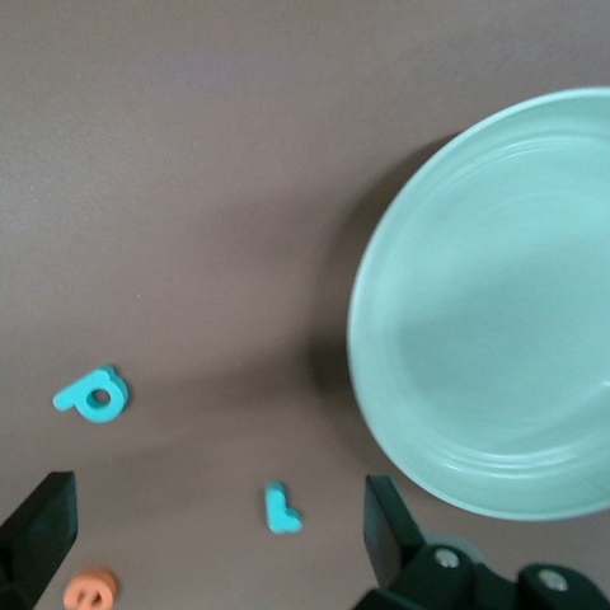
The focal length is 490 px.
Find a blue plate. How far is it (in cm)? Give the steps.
Pixel: (503, 327)
Opposite edges: (504, 111), (504, 517)
Span in the image = 517 - 111 = 406 px
Real span: about 18.8 cm
Distance from the camera = focal length * real span / span in the image = 490 * 18.8 / 406 = 22.7 cm
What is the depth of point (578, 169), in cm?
22.2
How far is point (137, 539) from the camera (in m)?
0.265
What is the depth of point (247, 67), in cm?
21.3
